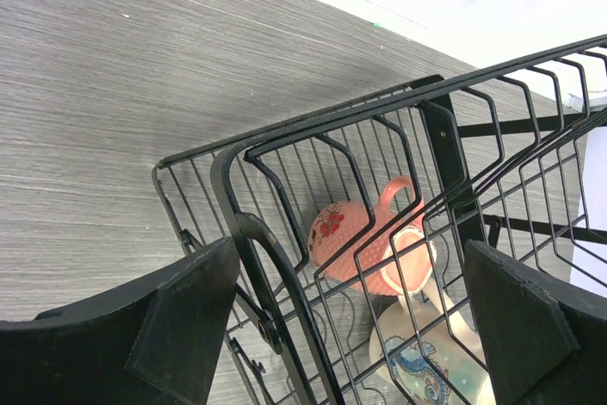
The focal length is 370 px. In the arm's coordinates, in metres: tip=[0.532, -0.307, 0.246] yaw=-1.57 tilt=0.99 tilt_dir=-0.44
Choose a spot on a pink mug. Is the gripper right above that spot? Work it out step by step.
Pink mug: at (342, 219)
Spot straight below the gripper: (221, 218)
Offset right in the image ≈ 0.091 m
Offset up in the image ≈ -0.001 m
Image right, in the arm's axes = (cos(yaw), sin(yaw)) = (cos(-1.57), sin(-1.57)) = (0.001, -1.000)
Image up, in the arm's axes = (-sin(yaw), cos(yaw)) = (1.000, 0.001)
Move = offset right · image right + offset up · image up = 0.091 · (0.001, -1.000) + (-0.001) · (1.000, 0.001) = (-0.001, -0.091) m
Target = tip + move = (0.532, -0.307) + (-0.001, -0.091) = (0.531, -0.398) m
Distance to move = √((-0.001)² + (-0.091)²) = 0.091 m
Lined up (within 0.02 m)? 0.091 ≥ 0.02, so no
